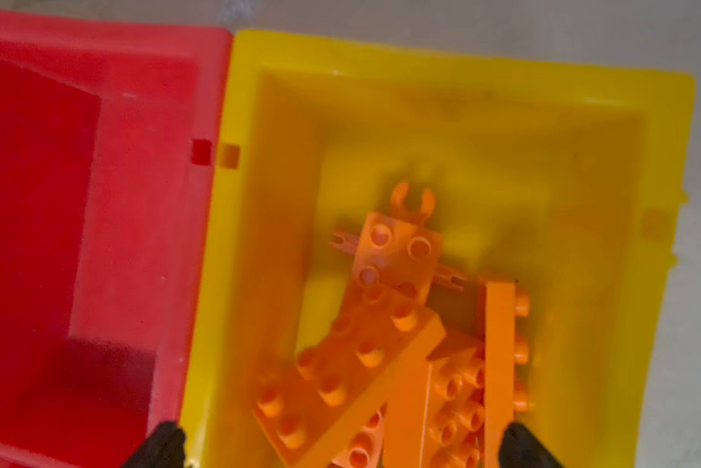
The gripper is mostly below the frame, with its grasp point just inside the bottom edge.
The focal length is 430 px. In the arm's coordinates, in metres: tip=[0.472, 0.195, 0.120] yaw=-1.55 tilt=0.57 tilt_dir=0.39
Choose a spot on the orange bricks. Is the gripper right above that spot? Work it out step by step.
Orange bricks: at (372, 367)
Going straight down, the gripper lands at: (374, 376)
Offset right in the image: about -0.001 m
Offset up in the image: about 0.003 m
Image right, in the arm's axes = (cos(yaw), sin(yaw)) = (cos(-1.55), sin(-1.55)) = (0.021, -1.000)
Image up, in the arm's axes = (-sin(yaw), cos(yaw)) = (1.000, 0.021)
Move = offset right * image right + offset up * image up = -0.001 * (0.021, -1.000) + 0.003 * (1.000, 0.021) = (0.003, 0.001) m
Goal = tip + move = (0.472, 0.195) + (0.003, 0.001) = (0.475, 0.196) m
Length of the move = sqrt(0.003^2 + 0.001^2) = 0.003 m
Lined up (within 0.02 m)? 0.003 < 0.02, so yes
